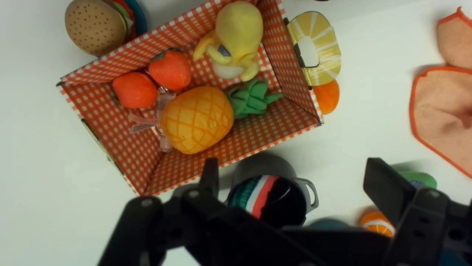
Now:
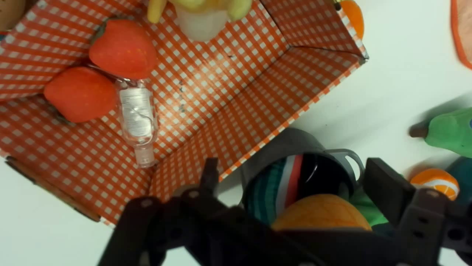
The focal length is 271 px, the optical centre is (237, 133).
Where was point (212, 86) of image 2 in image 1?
hidden
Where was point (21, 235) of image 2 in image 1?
[54, 173]
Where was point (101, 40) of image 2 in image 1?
[159, 62]
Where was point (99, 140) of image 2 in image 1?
[134, 123]
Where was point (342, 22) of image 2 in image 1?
[311, 97]
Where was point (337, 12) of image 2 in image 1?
[309, 90]
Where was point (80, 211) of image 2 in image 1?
[114, 165]
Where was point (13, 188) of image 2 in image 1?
[62, 137]
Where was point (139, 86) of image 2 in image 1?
[173, 95]
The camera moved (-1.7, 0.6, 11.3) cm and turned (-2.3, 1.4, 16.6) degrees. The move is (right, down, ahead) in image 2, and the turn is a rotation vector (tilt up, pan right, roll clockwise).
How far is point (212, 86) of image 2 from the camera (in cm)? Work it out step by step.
Same point in image 1: hidden, so can't triangulate
Depth ≈ 29.9 cm
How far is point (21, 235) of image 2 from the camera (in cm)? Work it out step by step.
Same point in image 1: (54, 173)
Lens distortion: small
With the camera's turn undone = (54, 173) rotated by (2.3, -1.4, -16.6) degrees = (64, 214)
Shift in x = 64 - 21 = 43 px
Pixels from centre = 64 - 237 = -173 px
Depth = (focal length · move right - pixels from centre · move ahead) / shift = (271 · (-1.7) - (-173) · 11.3) / 43 = (-460.7 - (-1954.9)) / 43 = 1494.2 / 43 = 34.7 cm
